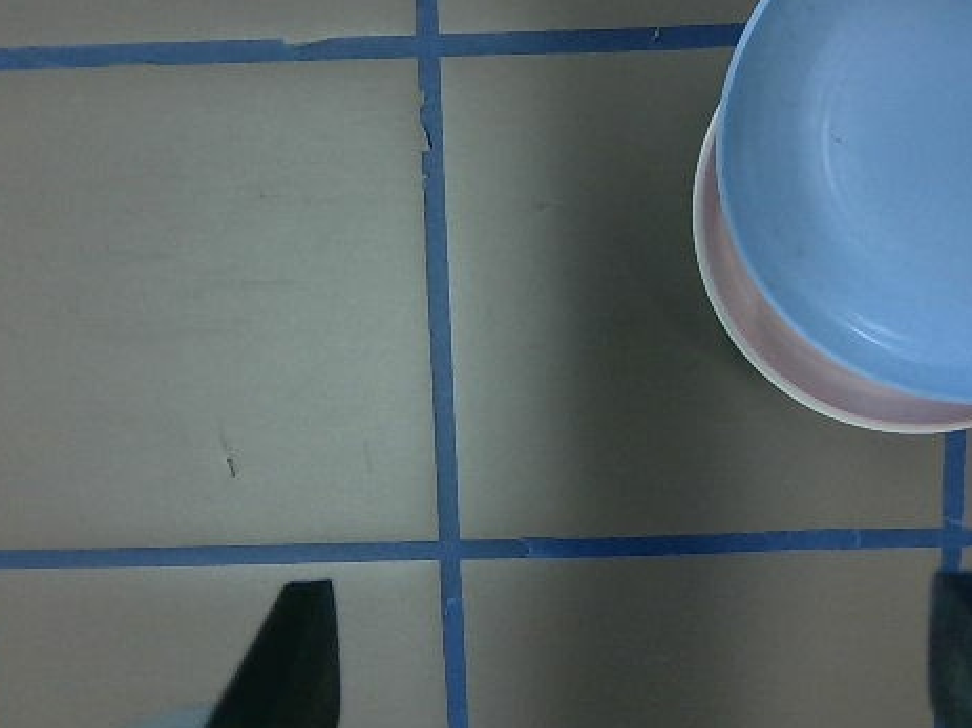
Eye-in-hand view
Question: Sideways adjustment for the blue plate near 968,114? Use a full sentence.
Answer: With respect to the gripper tips, the lateral displacement of the blue plate near 968,114 is 15.0 centimeters right.

Question: From the hand camera, give the blue plate near 968,114's vertical offset from the gripper centerline. Use a full sentence.
Answer: Viewed through the wrist-mounted camera, the blue plate near 968,114 is displaced vertically from the gripper's boresight by 8.6 centimeters up.

Question: What's the forward offset of the blue plate near 968,114 from the fingertips along the tool axis? Use a full sentence.
Answer: The gripper's remaining advance to be level with the blue plate near 968,114 is 22.8 centimeters.

